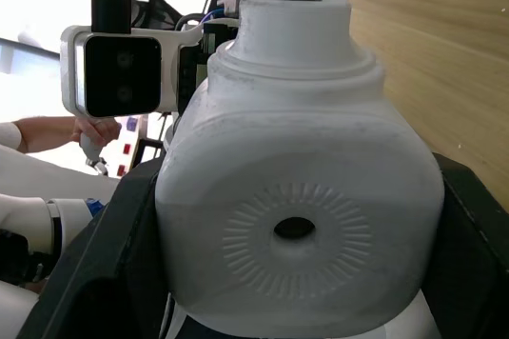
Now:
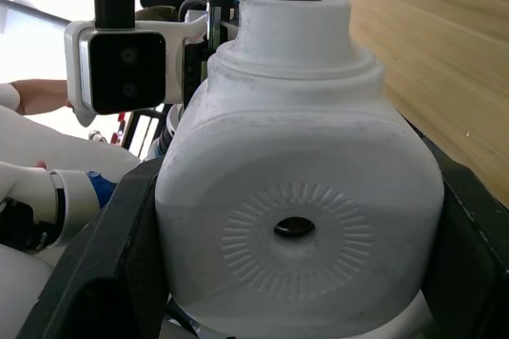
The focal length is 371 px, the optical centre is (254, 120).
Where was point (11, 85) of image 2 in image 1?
[14, 123]
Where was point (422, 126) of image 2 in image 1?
hidden
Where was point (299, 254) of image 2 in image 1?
moved
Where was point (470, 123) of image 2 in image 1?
[460, 135]
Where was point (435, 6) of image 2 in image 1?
[419, 22]
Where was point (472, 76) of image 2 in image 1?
[459, 88]
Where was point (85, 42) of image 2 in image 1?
moved
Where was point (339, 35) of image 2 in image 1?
on the gripper
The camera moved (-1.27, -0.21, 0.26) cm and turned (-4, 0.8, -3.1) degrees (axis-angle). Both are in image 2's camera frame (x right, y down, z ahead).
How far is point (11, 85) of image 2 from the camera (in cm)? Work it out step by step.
In image 1: (14, 123)
Lens distortion: small
Without the rotation = (14, 123) rotated by (4, -0.8, 3.1) degrees = (7, 84)
Parallax in x = 7 - 11 = -4 px, too small to triangulate
Depth by eye ≈ 91.3 cm
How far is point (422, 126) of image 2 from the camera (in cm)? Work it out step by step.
In image 1: hidden, so can't triangulate
Depth by eye ≈ 35.7 cm
